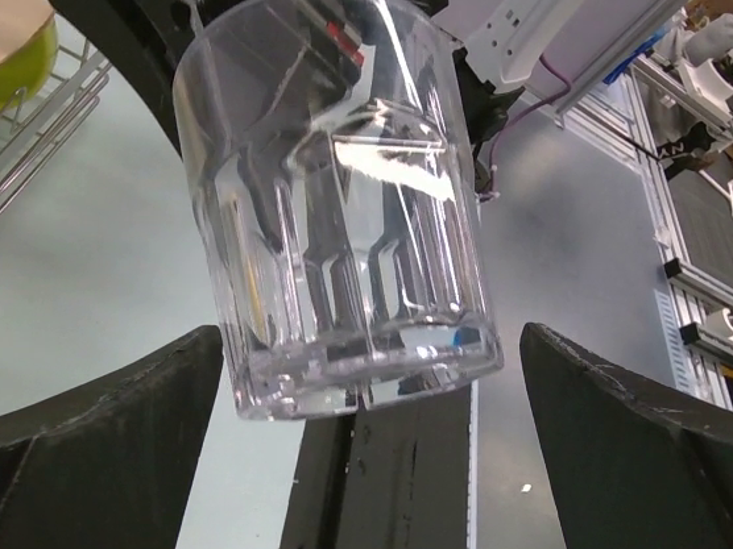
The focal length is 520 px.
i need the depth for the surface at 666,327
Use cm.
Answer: 74.1
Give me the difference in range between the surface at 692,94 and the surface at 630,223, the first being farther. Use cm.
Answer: 47.4
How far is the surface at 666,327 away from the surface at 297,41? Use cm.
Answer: 78.4
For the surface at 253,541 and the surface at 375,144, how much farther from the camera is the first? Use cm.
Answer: 24.3
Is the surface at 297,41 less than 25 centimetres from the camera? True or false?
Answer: True.
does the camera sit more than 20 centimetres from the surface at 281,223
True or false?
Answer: False.
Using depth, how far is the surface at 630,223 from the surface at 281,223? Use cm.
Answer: 86.4
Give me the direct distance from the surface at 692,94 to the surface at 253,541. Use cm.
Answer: 148.7
